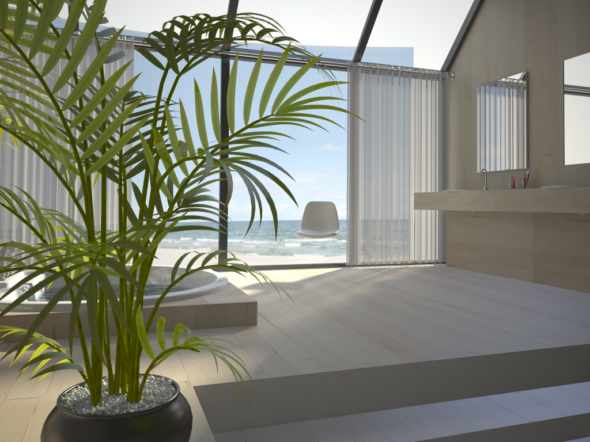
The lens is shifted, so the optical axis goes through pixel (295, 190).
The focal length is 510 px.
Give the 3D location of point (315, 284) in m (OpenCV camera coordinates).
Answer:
(0.16, 0.75, 4.08)

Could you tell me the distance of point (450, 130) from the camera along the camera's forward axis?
561 centimetres

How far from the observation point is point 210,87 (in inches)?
595

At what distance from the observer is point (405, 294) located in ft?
11.9

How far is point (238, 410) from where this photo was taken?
1.82m

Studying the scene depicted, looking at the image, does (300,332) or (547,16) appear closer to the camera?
(300,332)

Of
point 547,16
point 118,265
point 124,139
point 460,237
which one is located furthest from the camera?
point 460,237

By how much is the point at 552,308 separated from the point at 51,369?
10.1 ft

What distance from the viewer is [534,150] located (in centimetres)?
448

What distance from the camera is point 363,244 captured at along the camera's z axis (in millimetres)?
5178

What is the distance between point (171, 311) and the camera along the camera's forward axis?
100.0 inches

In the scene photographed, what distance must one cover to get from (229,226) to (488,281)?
1138cm

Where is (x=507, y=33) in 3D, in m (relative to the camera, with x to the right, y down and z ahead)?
(2.01, -1.48, 4.81)

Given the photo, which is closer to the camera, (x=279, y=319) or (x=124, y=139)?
(x=124, y=139)

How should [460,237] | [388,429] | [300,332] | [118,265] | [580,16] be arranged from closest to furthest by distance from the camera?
[118,265] < [388,429] < [300,332] < [580,16] < [460,237]

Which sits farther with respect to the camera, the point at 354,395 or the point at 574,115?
the point at 574,115

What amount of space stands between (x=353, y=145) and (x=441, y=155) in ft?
3.56

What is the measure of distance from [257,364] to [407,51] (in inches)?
590

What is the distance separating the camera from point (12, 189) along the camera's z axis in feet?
13.6

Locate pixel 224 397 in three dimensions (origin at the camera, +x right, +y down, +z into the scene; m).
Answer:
(-0.25, 0.73, 1.81)

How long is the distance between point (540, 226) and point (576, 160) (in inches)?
23.4

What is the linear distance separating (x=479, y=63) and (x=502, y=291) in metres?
2.48

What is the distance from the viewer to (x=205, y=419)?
4.94 ft
